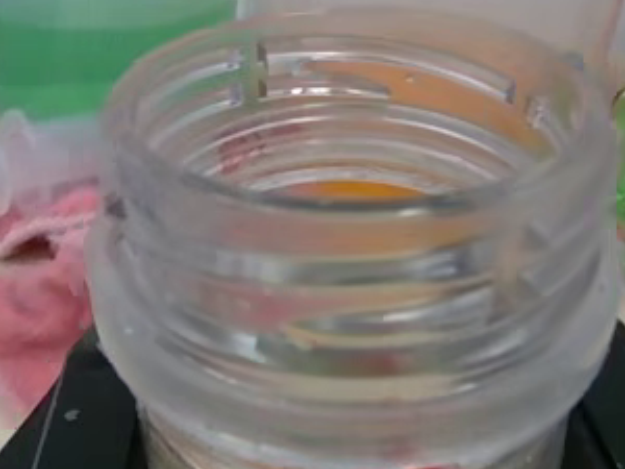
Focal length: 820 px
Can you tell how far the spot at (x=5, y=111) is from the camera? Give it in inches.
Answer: 18.2 inches
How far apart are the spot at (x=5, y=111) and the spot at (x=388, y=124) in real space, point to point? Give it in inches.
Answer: 16.9 inches
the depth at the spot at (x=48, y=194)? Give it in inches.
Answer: 16.2 inches
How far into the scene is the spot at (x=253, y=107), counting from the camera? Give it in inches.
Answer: 3.0 inches
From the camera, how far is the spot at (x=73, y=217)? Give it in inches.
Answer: 15.1 inches
